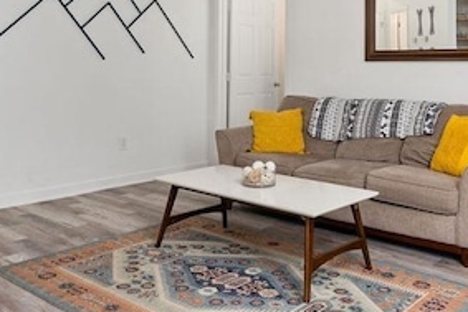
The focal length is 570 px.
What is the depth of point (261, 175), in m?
3.324
